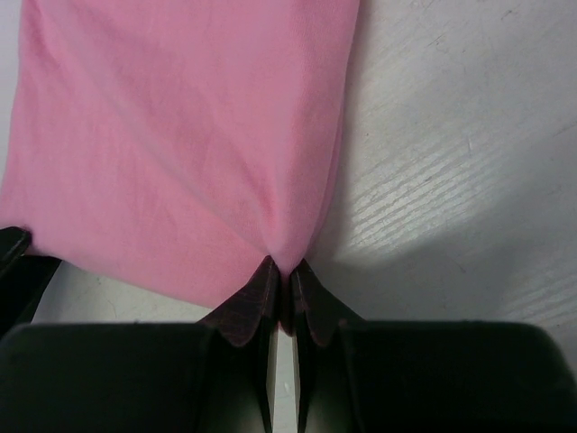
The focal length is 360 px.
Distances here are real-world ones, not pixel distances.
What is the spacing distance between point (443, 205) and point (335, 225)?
0.132 ft

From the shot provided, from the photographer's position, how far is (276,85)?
0.139m

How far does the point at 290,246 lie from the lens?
13.4cm

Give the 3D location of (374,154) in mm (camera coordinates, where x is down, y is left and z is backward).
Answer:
(-23, -33, -133)

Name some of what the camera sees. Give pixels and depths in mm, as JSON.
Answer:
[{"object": "pink t-shirt", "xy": [180, 135], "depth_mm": 166}]

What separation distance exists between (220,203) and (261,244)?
0.027 m

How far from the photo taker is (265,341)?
84 millimetres

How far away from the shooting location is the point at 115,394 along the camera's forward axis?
29mm

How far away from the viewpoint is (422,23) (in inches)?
4.79

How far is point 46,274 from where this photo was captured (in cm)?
23.8

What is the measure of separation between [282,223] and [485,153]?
74mm

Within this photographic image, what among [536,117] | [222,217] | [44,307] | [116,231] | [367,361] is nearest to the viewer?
[367,361]

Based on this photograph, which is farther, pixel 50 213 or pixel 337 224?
pixel 50 213

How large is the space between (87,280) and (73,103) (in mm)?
114

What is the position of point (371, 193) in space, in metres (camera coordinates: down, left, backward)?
(-0.008, -0.032, -0.134)

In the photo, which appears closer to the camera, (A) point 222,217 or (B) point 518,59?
(B) point 518,59

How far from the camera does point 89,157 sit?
0.667 feet

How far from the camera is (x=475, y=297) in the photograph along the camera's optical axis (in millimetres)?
119
